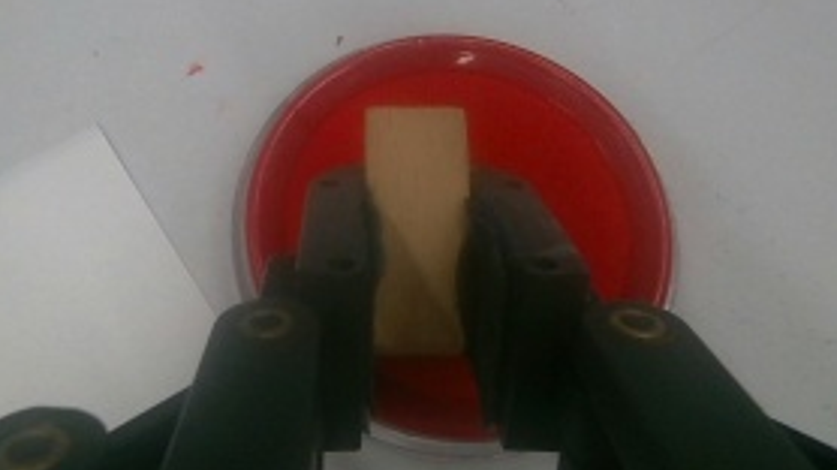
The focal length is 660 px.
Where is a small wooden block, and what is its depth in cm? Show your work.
Pixel: (416, 137)
Edge pixels: (416, 109), (416, 354)
Size in pixels = 354 - 109 = 245 px
Real size ≈ 3.5 cm
Depth = focal length * real size / size in pixels = 660 * 3.5 / 245 = 9.4 cm
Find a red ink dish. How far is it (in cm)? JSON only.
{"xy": [549, 134], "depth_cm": 12.5}
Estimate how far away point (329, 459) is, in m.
0.114
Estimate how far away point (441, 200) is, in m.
0.095
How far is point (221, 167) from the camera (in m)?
0.135
